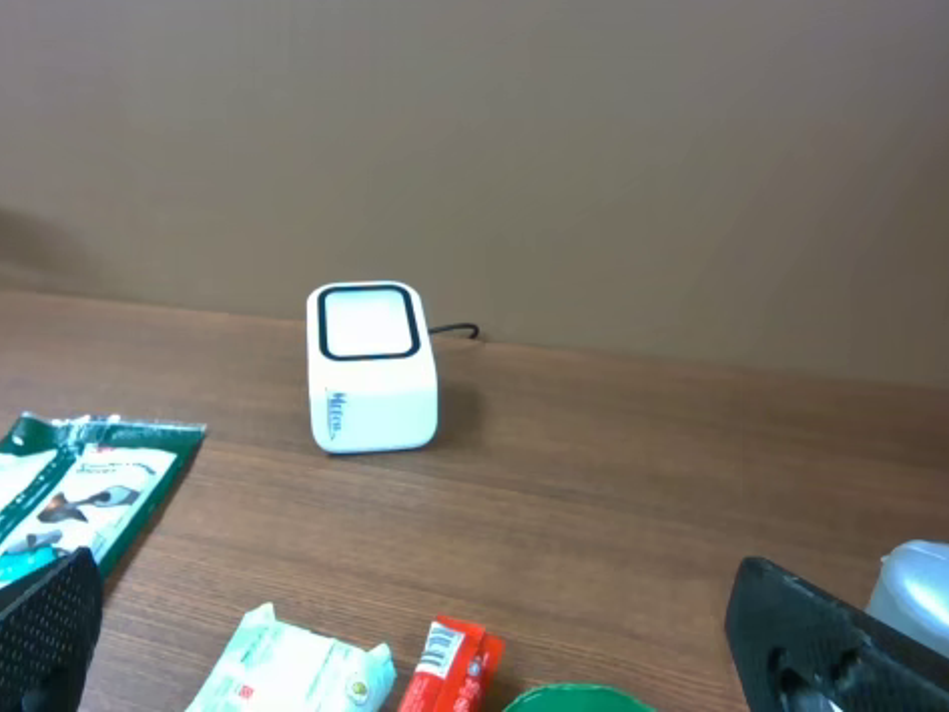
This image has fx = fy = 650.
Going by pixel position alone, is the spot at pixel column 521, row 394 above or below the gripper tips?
Above.
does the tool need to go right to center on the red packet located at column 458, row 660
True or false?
True.
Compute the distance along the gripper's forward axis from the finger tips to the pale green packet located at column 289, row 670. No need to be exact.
Around 0.11 meters.
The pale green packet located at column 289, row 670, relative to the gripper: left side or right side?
Left.
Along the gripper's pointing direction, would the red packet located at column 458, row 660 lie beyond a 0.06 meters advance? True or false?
True.
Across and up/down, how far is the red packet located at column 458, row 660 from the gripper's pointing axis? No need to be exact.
Right by 0.02 meters / down by 0.16 meters.
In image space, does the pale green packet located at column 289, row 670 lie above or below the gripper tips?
Below.
